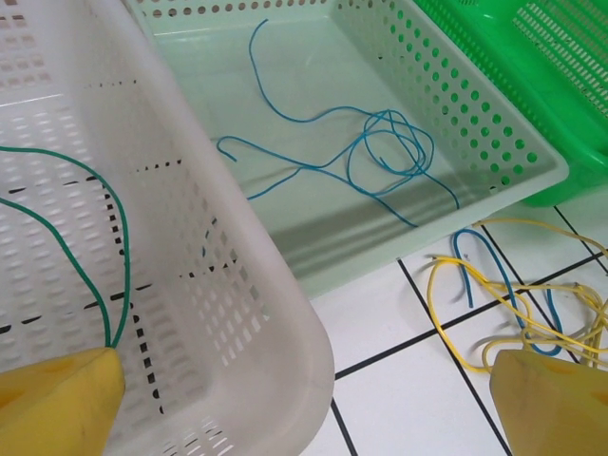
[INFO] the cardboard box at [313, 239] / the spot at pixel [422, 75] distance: Cardboard box not visible
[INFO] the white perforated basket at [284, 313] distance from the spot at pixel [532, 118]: 0.268 m
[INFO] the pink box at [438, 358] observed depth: Not in this picture
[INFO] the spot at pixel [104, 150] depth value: 0.291 m
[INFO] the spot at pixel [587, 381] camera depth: 0.074 m
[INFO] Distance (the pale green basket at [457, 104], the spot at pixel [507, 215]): 0.116 m
